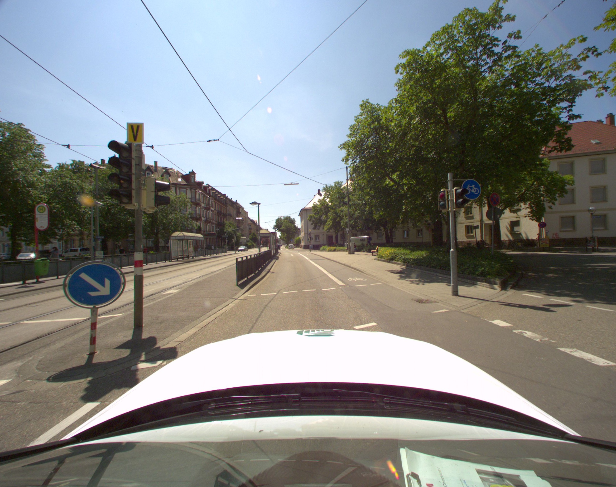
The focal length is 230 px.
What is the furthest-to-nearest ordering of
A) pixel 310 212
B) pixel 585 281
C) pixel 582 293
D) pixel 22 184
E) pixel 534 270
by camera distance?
pixel 310 212 > pixel 22 184 > pixel 534 270 > pixel 585 281 > pixel 582 293

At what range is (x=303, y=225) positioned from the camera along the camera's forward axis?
2406 inches

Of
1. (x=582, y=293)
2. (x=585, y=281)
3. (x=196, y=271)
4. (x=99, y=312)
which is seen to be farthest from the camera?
(x=196, y=271)

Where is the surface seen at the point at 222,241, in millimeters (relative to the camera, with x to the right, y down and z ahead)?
(-30288, -116, 77417)

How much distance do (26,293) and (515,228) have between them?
1689 inches

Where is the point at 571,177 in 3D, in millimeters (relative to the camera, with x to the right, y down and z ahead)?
(24854, -6079, 22103)

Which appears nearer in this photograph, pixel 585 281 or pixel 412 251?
pixel 585 281

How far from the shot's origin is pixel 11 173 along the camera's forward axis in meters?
16.9

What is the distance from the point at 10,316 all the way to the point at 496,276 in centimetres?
1338

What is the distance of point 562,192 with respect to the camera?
22668 millimetres

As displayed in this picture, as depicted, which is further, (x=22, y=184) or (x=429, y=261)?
(x=22, y=184)

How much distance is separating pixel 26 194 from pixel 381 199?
25.4 m

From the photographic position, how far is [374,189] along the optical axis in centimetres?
1358

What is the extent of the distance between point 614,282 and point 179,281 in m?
15.6

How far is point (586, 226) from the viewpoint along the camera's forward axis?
1000 inches

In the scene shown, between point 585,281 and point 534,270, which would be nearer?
point 585,281

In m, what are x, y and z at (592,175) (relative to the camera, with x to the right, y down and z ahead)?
(30.60, -7.20, 25.22)

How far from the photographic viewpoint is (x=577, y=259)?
554 inches

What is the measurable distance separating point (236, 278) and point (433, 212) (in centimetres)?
994

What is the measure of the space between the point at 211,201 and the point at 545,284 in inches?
2807

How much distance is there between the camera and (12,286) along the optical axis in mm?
9361

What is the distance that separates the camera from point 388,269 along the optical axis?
12517mm

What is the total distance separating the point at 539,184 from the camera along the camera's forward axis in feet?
72.5
